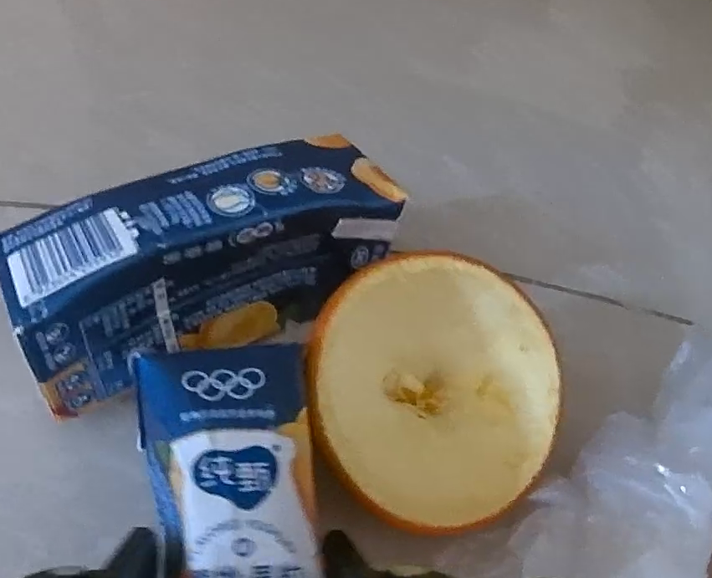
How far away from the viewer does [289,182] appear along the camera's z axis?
175mm

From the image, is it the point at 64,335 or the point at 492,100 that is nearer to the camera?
the point at 64,335

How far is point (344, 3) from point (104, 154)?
0.564ft

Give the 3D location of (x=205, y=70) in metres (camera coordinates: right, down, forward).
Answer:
(-0.068, -0.107, 0.282)

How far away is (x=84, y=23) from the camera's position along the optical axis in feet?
0.953

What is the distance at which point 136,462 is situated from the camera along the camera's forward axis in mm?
181

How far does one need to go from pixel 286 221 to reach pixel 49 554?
122mm

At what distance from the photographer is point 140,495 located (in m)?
0.176

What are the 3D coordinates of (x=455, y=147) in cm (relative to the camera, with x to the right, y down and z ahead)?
(4.7, -6.6, 28.4)

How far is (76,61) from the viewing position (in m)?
0.273

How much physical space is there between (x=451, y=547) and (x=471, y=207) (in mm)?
143

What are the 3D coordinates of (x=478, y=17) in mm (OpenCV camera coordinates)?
(80, -170, 357)

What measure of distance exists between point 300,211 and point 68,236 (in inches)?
2.47

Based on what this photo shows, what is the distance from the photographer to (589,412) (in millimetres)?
219

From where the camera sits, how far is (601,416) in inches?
8.64

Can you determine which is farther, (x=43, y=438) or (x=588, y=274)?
(x=588, y=274)

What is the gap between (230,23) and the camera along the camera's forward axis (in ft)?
1.006

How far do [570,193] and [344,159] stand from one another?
14.5 cm

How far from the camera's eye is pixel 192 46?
291mm

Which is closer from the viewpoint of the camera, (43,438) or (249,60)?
(43,438)

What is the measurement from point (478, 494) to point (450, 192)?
0.142 metres
